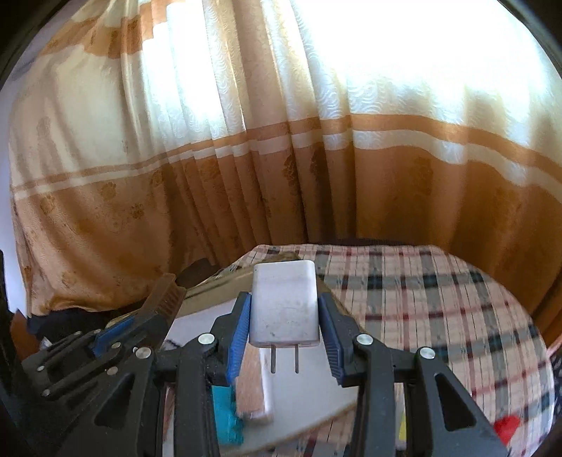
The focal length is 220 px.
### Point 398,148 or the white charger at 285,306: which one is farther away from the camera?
Probably point 398,148.

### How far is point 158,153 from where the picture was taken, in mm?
It's roughly 919 mm from the lens.

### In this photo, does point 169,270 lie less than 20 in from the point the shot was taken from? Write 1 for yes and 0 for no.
0

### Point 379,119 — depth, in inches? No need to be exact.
Looks like 12 in.

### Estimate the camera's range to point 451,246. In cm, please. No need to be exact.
34 cm, roughly.

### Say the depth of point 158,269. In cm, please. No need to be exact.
102 cm from the camera.

